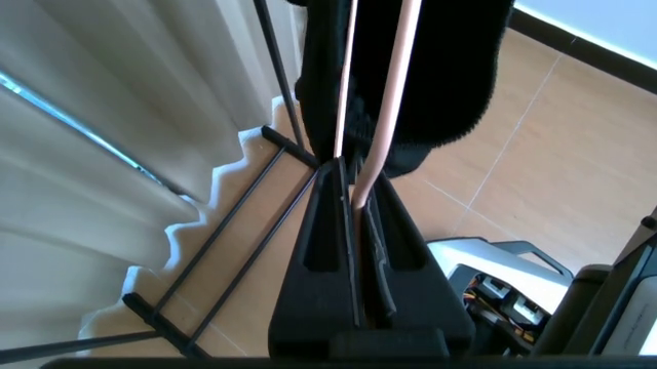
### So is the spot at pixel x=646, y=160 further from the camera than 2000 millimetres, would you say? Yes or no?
No.

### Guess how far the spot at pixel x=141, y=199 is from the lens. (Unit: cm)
95.9 centimetres, roughly.

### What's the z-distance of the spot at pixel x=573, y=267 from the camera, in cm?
That's 107.7 centimetres.

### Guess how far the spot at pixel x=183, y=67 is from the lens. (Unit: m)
Roughly 0.849 metres.

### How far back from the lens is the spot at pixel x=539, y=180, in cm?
Depth: 119.0 centimetres.

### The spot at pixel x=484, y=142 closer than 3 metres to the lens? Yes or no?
Yes.

